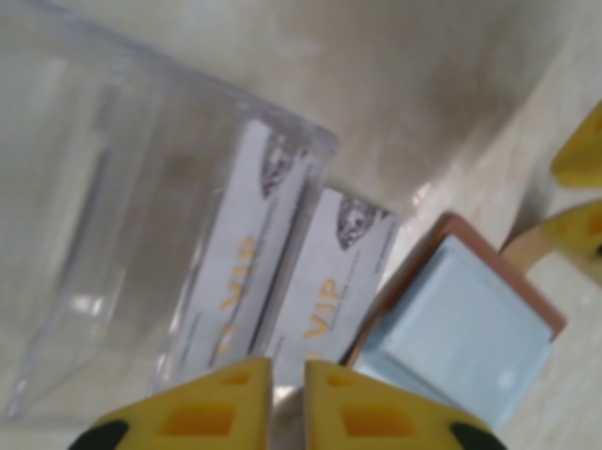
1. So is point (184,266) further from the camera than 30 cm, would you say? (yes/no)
no
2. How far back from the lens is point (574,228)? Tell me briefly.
The camera is separated from point (574,228) by 14.6 cm.
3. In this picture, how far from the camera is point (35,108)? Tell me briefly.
The photo places point (35,108) at a depth of 14.2 cm.
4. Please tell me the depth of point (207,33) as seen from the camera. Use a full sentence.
Seen from the camera, point (207,33) lies at a depth of 15.8 cm.
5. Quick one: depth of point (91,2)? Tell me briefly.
Point (91,2) is at a depth of 14.3 cm.
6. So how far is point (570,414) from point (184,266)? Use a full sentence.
A straight line from point (570,414) to point (184,266) would be 25.4 cm long.
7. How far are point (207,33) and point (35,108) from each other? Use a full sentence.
In the real scene, point (207,33) and point (35,108) are separated by 6.8 cm, point to point.
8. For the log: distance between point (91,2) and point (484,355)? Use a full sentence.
Taking depth into account, point (91,2) and point (484,355) are 22.9 cm apart.
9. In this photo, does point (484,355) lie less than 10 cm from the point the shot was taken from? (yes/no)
no
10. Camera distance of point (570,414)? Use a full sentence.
Seen from the camera, point (570,414) lies at a depth of 26.2 cm.
